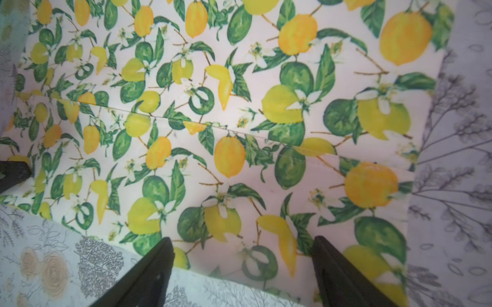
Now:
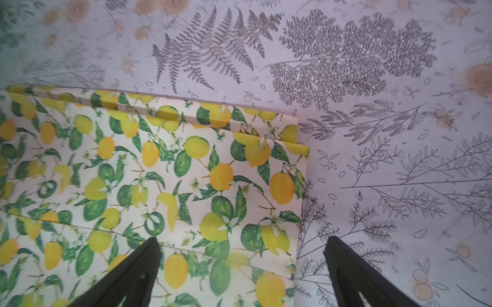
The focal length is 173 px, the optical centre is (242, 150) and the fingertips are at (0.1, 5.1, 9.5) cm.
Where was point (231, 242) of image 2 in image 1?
[308, 124]
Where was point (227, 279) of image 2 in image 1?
[300, 170]
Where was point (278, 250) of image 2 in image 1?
[387, 132]
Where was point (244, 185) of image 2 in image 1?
[335, 42]
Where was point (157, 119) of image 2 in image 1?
out of view
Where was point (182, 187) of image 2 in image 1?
[237, 56]
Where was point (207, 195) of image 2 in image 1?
[274, 63]
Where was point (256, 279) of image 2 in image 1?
[347, 171]
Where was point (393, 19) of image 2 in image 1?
out of view
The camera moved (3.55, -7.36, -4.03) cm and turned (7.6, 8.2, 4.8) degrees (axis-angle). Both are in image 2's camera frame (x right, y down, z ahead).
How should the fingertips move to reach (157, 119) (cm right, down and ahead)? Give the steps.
Same point in image 1: out of view, so can't triangulate
Depth by eye ≈ 17.2 cm
Right of the camera ≈ -8.5 cm
Down from the camera ≈ -2.9 cm
Offset = (right, down, depth) - fingertips = (-8.5, -2.9, 17.2) - (0.1, 5.1, 9.5) = (-8.6, -8.0, 7.7) cm
Is that point where the fingertips would close? no
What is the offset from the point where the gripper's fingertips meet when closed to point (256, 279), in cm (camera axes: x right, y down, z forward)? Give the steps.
Same point in image 1: (347, 171)
Lens distortion: small, but non-square pixels can throw off triangulation
Depth by eye ≈ 13.7 cm
Right of the camera ≈ 1.1 cm
Down from the camera ≈ 9.6 cm
Offset = (right, down, depth) - fingertips = (1.1, 9.6, 13.7) - (0.1, 5.1, 9.5) = (1.0, 4.5, 4.2) cm
Is that point where the fingertips would close? no
